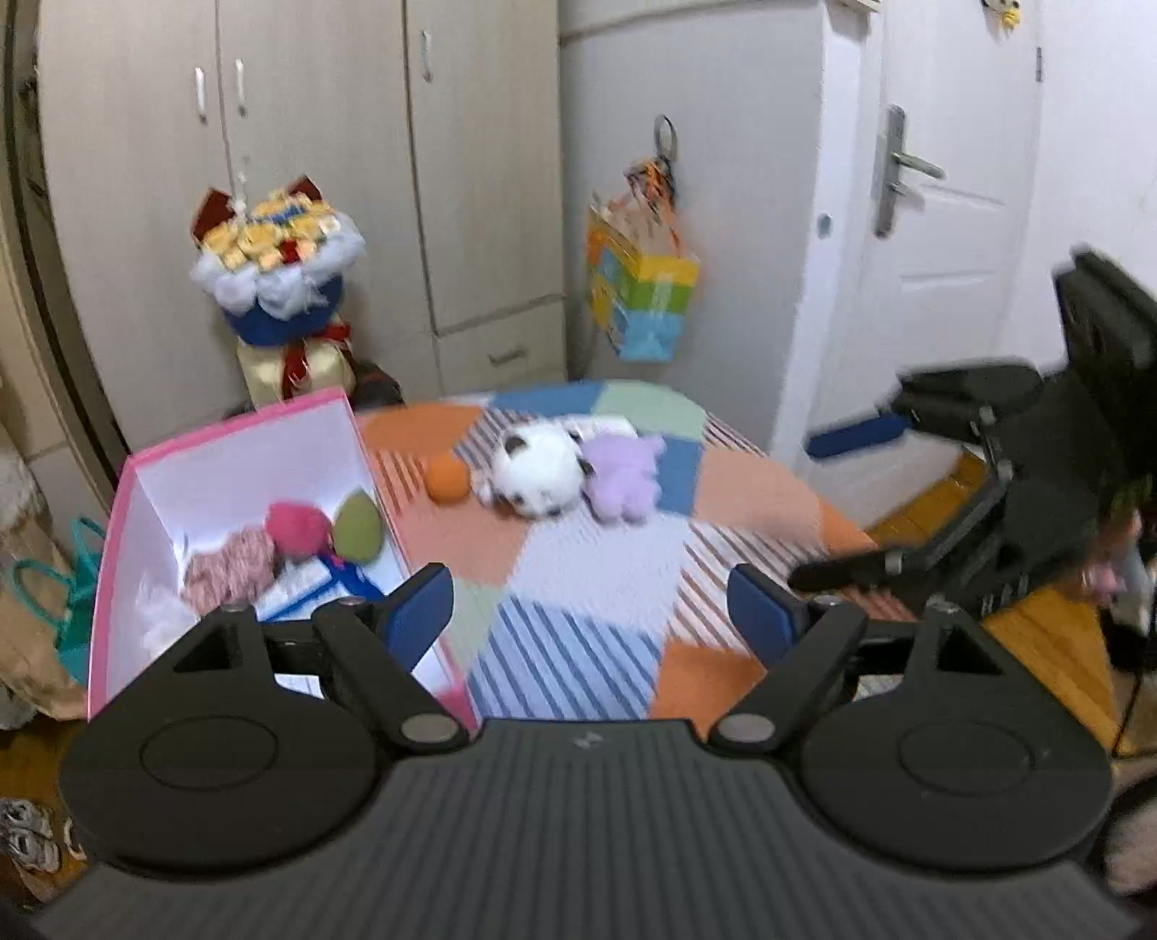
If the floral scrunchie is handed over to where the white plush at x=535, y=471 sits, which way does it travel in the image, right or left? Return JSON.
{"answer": "right"}
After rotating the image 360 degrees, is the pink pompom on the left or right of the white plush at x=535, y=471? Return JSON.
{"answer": "left"}
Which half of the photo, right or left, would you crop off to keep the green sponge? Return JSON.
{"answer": "right"}
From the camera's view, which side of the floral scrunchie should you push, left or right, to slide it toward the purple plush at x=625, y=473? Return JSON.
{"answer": "left"}
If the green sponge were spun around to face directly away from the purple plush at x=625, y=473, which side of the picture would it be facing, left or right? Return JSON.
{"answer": "left"}
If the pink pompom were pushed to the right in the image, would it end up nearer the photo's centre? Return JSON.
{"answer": "yes"}
